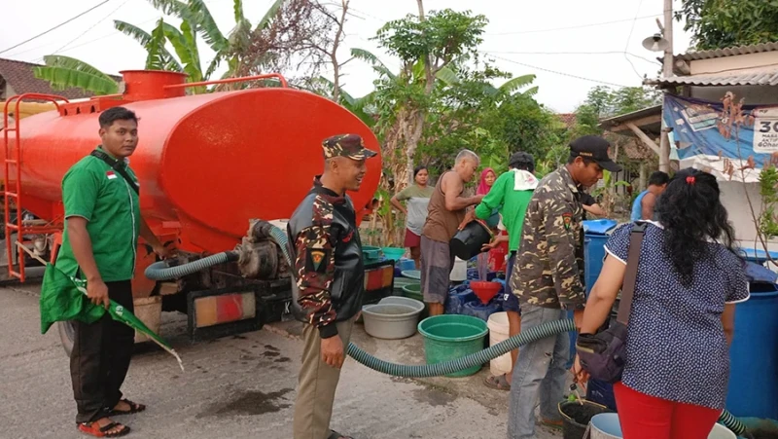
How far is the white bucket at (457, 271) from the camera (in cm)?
639.1
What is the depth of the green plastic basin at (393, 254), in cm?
752.3
